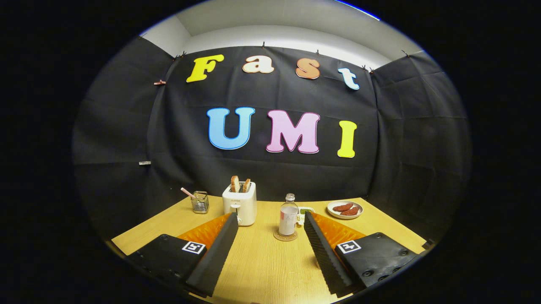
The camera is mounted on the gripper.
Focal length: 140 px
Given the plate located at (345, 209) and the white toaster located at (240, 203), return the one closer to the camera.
the white toaster
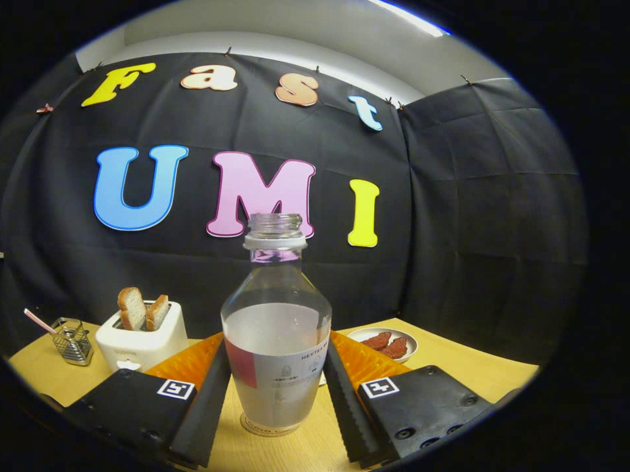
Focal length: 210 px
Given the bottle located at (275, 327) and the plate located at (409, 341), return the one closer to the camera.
the bottle
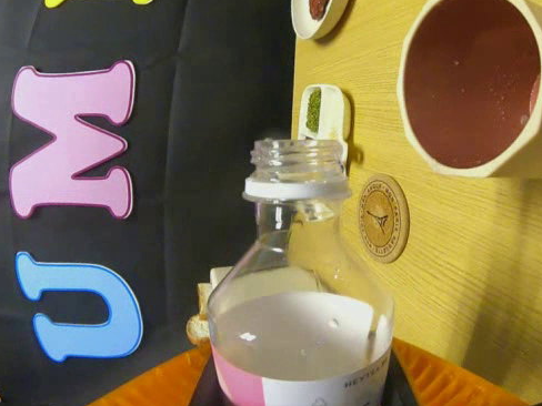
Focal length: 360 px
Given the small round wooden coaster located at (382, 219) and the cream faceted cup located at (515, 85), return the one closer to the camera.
the cream faceted cup
